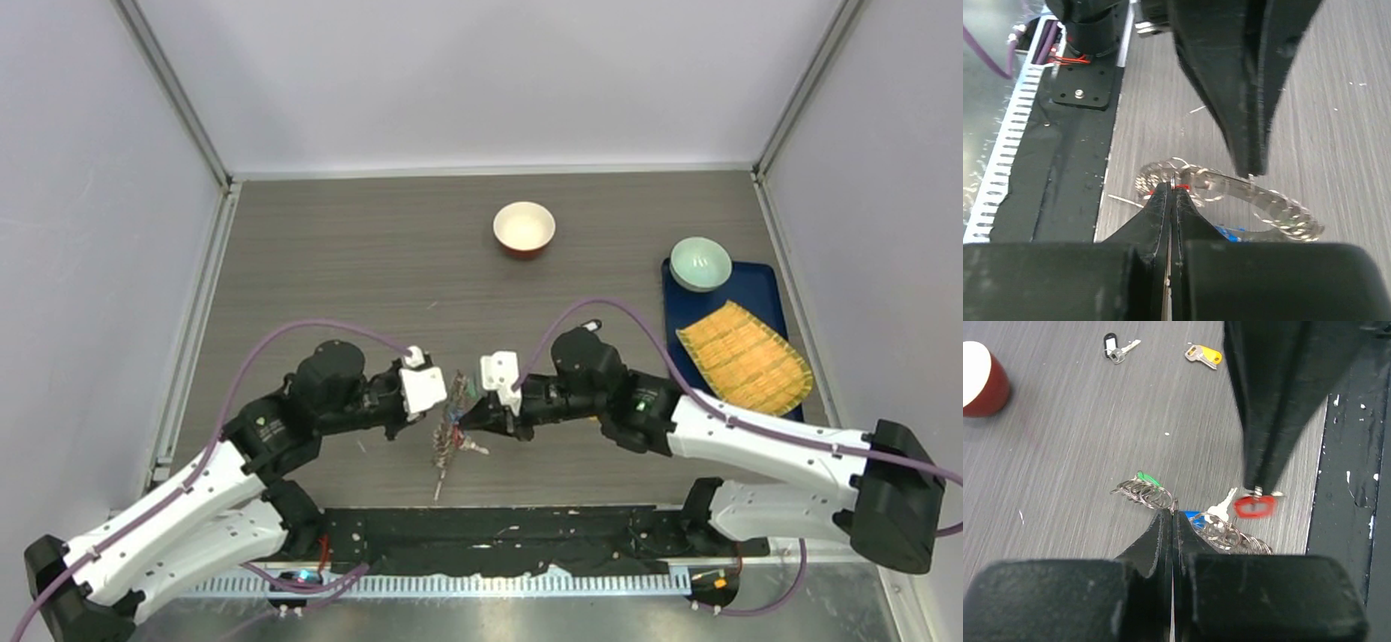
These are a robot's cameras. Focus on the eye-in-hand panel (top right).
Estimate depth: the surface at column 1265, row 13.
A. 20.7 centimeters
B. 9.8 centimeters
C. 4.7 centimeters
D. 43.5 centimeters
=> B. 9.8 centimeters
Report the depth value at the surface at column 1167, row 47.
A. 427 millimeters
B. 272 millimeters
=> A. 427 millimeters
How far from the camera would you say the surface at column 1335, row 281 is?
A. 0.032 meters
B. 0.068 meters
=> A. 0.032 meters
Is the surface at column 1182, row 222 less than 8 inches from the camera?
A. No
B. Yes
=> B. Yes
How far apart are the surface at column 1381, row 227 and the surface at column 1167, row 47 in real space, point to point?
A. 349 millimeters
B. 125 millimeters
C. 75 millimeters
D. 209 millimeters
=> A. 349 millimeters
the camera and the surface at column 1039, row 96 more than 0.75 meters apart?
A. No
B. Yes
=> A. No
